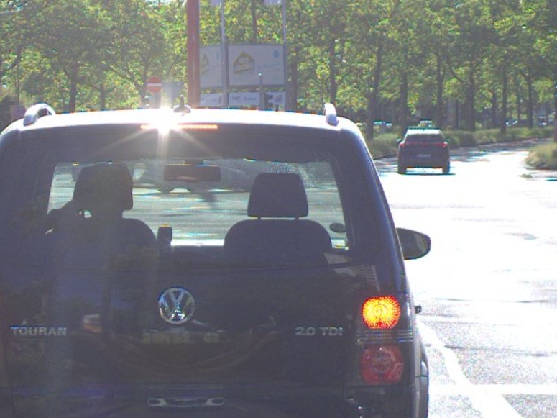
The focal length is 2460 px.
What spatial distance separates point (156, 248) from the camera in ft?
32.0

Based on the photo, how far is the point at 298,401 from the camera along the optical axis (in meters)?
7.90

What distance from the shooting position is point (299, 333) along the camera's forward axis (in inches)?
313

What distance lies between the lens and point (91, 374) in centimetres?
805

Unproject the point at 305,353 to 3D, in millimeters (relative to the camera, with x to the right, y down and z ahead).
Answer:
(86, 463, 7958)

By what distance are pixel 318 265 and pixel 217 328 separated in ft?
1.30

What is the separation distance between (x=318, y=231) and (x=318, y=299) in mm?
223

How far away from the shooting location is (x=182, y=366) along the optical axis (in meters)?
8.07

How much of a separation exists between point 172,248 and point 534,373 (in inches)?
264

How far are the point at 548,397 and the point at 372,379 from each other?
6788 mm

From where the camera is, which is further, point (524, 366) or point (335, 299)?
point (524, 366)

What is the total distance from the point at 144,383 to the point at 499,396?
669 cm

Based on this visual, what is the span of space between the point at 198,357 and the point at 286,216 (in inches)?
21.4

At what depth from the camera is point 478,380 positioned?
15624mm

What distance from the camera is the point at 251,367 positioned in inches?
319

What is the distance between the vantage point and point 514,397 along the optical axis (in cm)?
1469

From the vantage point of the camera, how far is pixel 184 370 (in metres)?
8.00

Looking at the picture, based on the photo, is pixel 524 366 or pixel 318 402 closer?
pixel 318 402

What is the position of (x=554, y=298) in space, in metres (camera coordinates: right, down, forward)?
(2.74, 0.88, 24.53)

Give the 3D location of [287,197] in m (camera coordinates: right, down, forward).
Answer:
(0.03, -0.04, 8.19)
